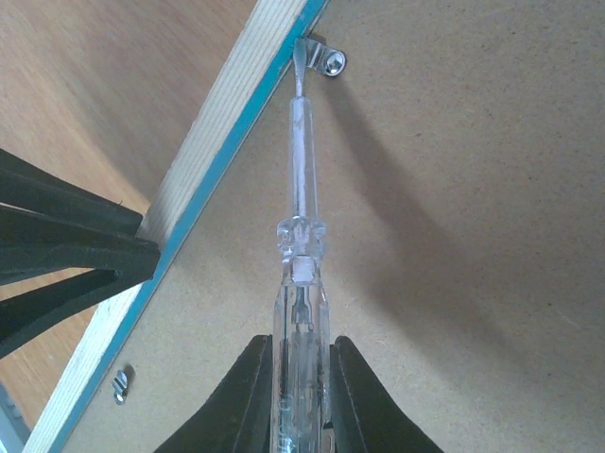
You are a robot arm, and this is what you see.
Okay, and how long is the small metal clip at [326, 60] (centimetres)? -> I'd guess 1.2 centimetres.
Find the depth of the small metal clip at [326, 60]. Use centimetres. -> Roughly 11.3 centimetres.
